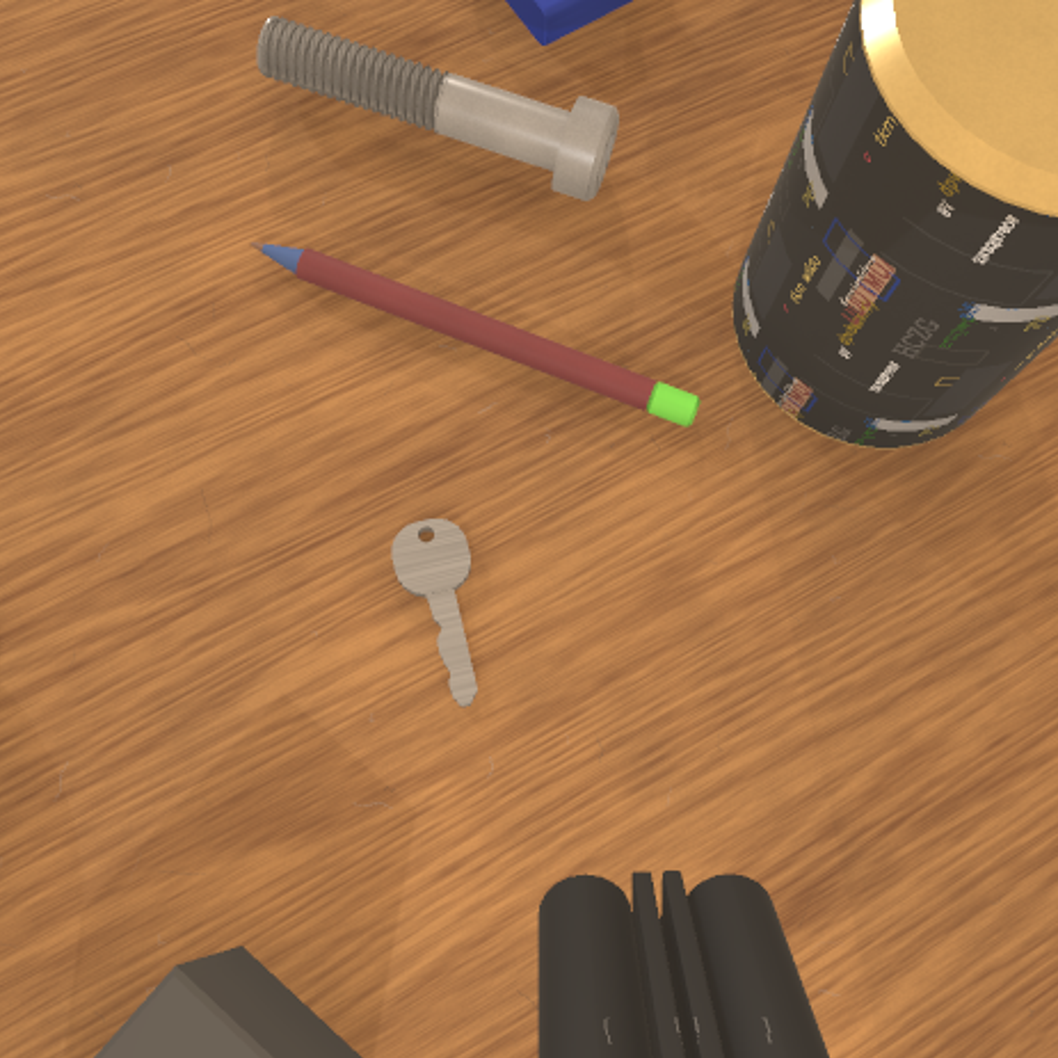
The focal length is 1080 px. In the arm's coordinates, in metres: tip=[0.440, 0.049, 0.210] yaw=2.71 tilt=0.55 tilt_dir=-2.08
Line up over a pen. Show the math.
Pen: at (487, 332)
Going straight down, the gripper lands at: (548, 901)
Gap right in the picture ≈ -0.015 m
Gap up in the picture ≈ 0.138 m
Picture right, in the arm's axes = (cos(yaw), sin(yaw)) = (cos(2.71), sin(2.71)) = (-0.908, 0.418)
Picture up, in the arm's axes = (-sin(yaw), cos(yaw)) = (-0.418, -0.908)
Move = gap right · picture right + gap up · picture up = -0.015 · (-0.908, 0.418) + 0.138 · (-0.418, -0.908) = (-0.044, -0.132) m
Goal = tip + move = (0.440, 0.049) + (-0.044, -0.132) = (0.396, -0.083) m
Length of the move = √((-0.044)² + (-0.132)²) = 0.139 m
Already lined up (within 0.02 m)? 0.139 ≥ 0.02, so no
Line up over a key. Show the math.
Key: at (439, 583)
Going straight down, the gripper lands at: (548, 901)
Gap right in the picture ≈ -0.026 m
Gap up in the picture ≈ 0.073 m
Picture right, in the arm's axes = (cos(yaw), sin(yaw)) = (cos(2.71), sin(2.71)) = (-0.908, 0.418)
Picture up, in the arm's axes = (-sin(yaw), cos(yaw)) = (-0.418, -0.908)
Move = gap right · picture right + gap up · picture up = -0.026 · (-0.908, 0.418) + 0.073 · (-0.418, -0.908) = (-0.007, -0.077) m
Goal = tip + move = (0.440, 0.049) + (-0.007, -0.077) = (0.433, -0.028) m
Length of the move = √((-0.007)² + (-0.077)²) = 0.077 m
Already lined up (within 0.02 m)? 0.077 ≥ 0.02, so no
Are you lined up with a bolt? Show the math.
Bolt: at (446, 103)
Going straight down, the gripper lands at: (548, 901)
Gap right in the picture ≈ -0.027 m
Gap up in the picture ≈ 0.198 m
Picture right, in the arm's axes = (cos(yaw), sin(yaw)) = (cos(2.71), sin(2.71)) = (-0.908, 0.418)
Picture up, in the arm's axes = (-sin(yaw), cos(yaw)) = (-0.418, -0.908)
Move = gap right · picture right + gap up · picture up = -0.027 · (-0.908, 0.418) + 0.198 · (-0.418, -0.908) = (-0.058, -0.191) m
Goal = tip + move = (0.440, 0.049) + (-0.058, -0.191) = (0.382, -0.142) m
Length of the move = √((-0.058)² + (-0.191)²) = 0.200 m
Lined up (within 0.02 m)? 0.200 ≥ 0.02, so no
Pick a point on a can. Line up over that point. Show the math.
Can: at (981, 195)
Going straight down, the gripper lands at: (548, 901)
Gap right in the picture ≈ 0.067 m
Gap up in the picture ≈ 0.116 m
Picture right, in the arm's axes = (cos(yaw), sin(yaw)) = (cos(2.71), sin(2.71)) = (-0.908, 0.418)
Picture up, in the arm's axes = (-sin(yaw), cos(yaw)) = (-0.418, -0.908)
Move = gap right · picture right + gap up · picture up = 0.067 · (-0.908, 0.418) + 0.116 · (-0.418, -0.908) = (-0.109, -0.077) m
Goal = tip + move = (0.440, 0.049) + (-0.109, -0.077) = (0.331, -0.028) m
Length of the move = √((-0.109)² + (-0.077)²) = 0.133 m
Already lined up (within 0.02 m)? 0.133 ≥ 0.02, so no
